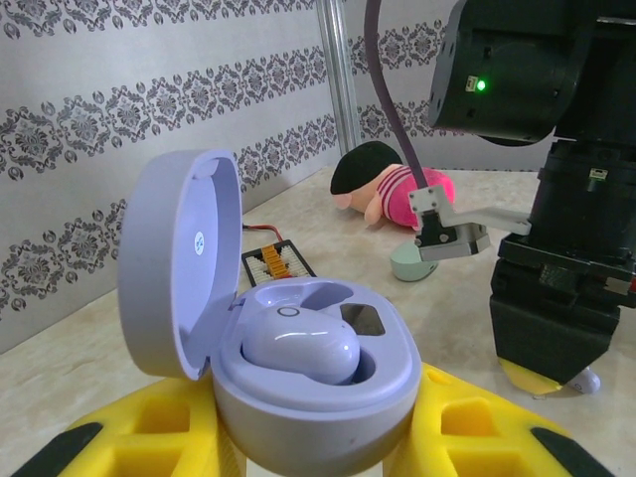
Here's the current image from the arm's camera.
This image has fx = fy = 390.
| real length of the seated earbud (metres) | 0.021 |
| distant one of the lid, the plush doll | plush doll |
